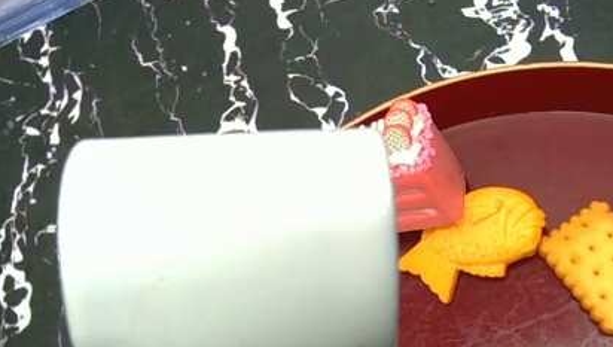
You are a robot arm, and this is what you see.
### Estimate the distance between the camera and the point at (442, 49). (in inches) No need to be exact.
13 inches.

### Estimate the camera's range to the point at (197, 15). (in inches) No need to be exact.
15 inches.

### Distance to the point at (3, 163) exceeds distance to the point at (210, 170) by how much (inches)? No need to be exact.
13 inches.

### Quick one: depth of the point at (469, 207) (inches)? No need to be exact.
10 inches.

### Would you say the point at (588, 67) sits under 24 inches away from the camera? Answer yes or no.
Yes.

